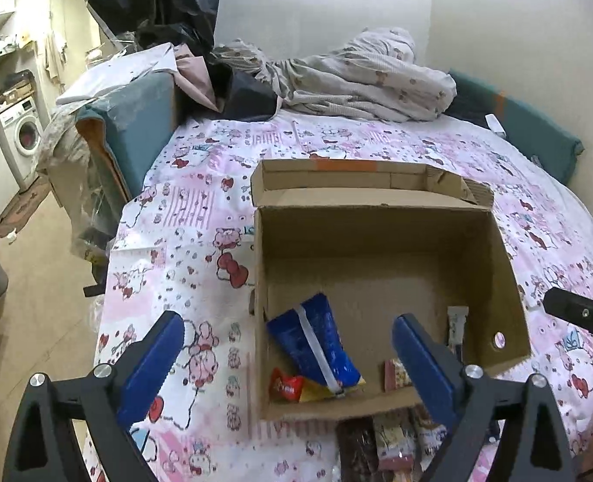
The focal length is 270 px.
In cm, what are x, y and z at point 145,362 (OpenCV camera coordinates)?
(-5.1, 4.1, 7.3)

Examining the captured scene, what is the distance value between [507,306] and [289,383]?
0.852 feet

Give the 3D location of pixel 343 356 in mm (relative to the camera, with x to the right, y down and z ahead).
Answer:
(48, 116, 249)

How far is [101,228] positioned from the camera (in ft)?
1.74

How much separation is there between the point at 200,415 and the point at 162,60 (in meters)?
0.93

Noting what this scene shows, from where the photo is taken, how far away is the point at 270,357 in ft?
0.87

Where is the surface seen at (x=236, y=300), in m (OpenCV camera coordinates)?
(-0.077, 0.077, 0.333)

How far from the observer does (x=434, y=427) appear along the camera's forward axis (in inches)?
7.84

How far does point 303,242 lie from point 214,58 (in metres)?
0.97

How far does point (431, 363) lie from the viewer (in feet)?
0.25

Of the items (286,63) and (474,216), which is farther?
(286,63)

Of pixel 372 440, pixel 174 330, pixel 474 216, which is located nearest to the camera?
pixel 174 330

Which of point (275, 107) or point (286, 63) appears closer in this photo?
point (275, 107)

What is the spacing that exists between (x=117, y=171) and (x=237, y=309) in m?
0.34

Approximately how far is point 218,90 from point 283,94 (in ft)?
0.89

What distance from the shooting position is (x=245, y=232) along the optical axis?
1.385 feet

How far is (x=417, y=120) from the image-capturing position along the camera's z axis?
36.83 inches

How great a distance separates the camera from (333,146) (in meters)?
0.68

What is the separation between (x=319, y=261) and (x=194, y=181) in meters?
0.31

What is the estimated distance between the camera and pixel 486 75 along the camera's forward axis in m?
0.95

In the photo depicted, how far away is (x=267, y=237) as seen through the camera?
0.28m

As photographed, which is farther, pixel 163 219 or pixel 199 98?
pixel 199 98

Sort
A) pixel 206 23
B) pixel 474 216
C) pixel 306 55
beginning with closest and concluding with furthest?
pixel 474 216, pixel 206 23, pixel 306 55
